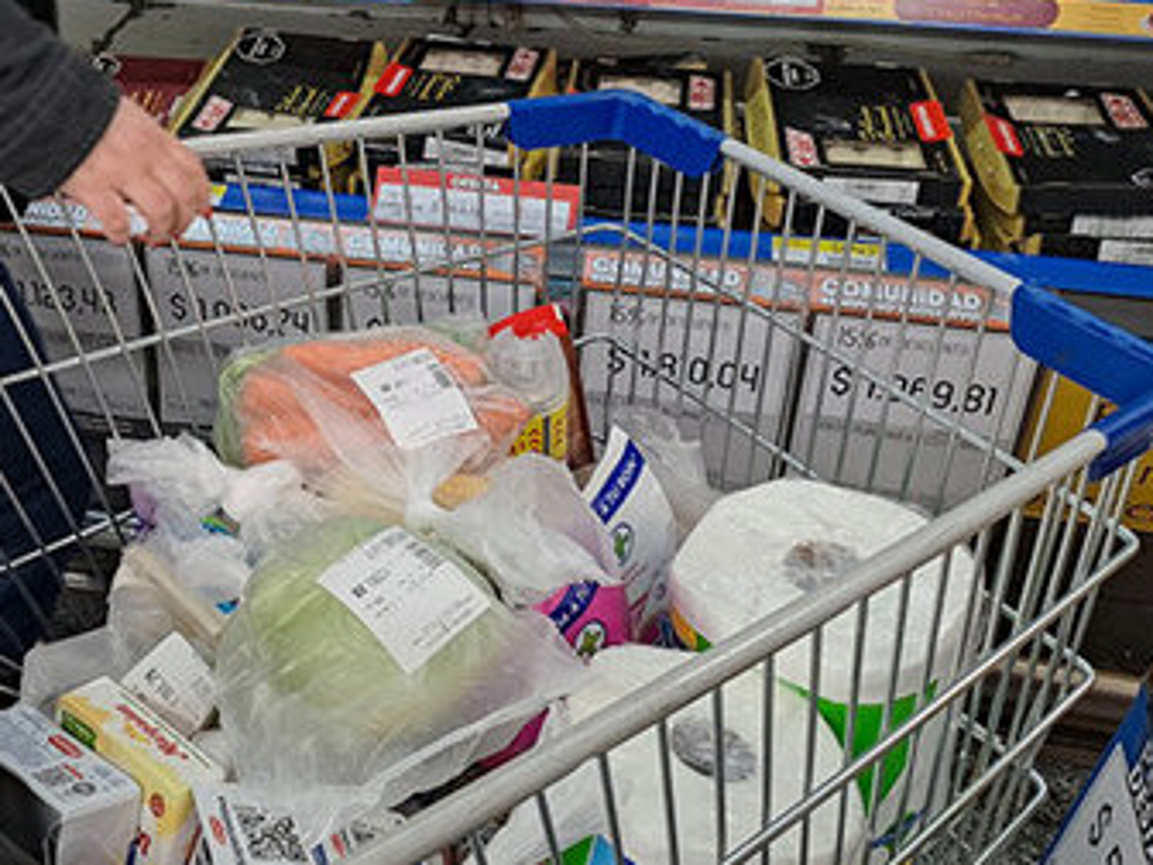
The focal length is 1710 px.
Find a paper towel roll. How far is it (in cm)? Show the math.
Position in the image: (797, 564)
Opposite edges: (718, 502), (941, 725)
Span in pixels = √((941 − 718)² + (725 − 502)²) = 315 px
Real span ≈ 18.1 cm
Depth = focal length × real span ÷ span in pixels = 1710 × 18.1 ÷ 315 = 98.3 cm
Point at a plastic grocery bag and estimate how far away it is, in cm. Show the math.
Position in the image: (375, 671)
Opposite edges: (217, 698), (557, 636)
Span in pixels = √((557 − 217)² + (698 − 636)²) = 346 px
Real span ≈ 18.2 cm
Depth = focal length × real span ÷ span in pixels = 1710 × 18.2 ÷ 346 = 89.9 cm
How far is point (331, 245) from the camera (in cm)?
143.5
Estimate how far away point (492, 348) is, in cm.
110.5
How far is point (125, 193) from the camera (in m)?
0.843
